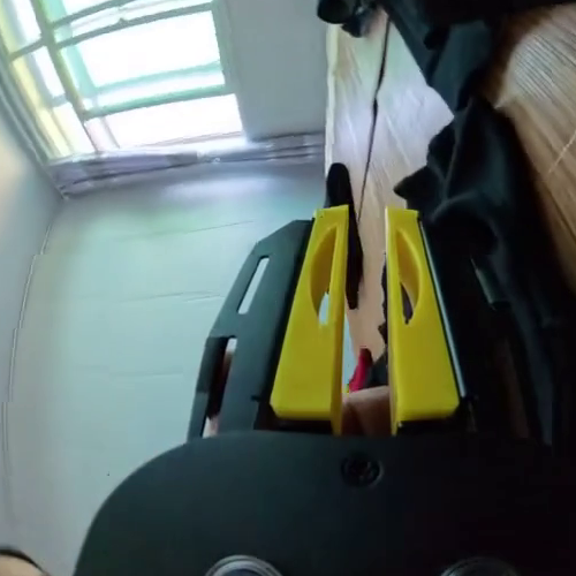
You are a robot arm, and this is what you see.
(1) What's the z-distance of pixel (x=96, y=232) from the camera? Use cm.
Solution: 277.2 centimetres
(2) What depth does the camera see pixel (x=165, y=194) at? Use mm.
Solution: 2937 millimetres
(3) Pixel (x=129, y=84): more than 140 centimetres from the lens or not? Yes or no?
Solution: yes
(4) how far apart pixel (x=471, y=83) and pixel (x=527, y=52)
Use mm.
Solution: 76 millimetres
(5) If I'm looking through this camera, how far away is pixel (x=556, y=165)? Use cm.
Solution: 15.9 centimetres
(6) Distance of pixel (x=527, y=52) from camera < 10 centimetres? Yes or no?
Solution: no
